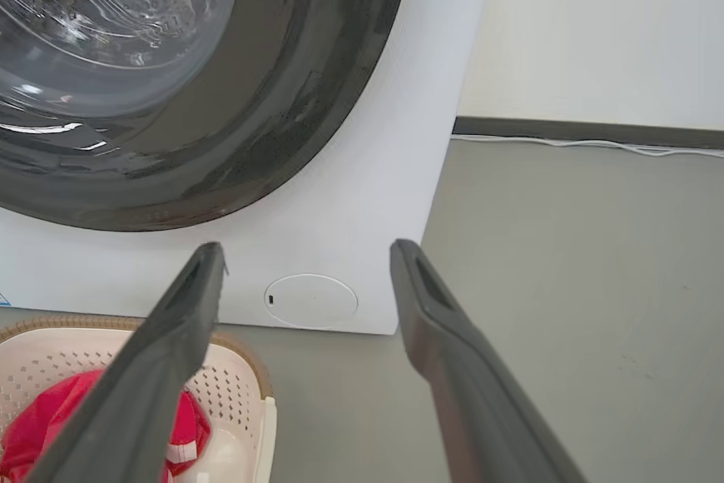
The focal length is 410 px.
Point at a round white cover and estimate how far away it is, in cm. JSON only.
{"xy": [309, 300], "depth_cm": 48.9}
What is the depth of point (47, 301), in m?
0.506
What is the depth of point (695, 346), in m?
0.498
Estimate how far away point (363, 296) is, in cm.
47.4
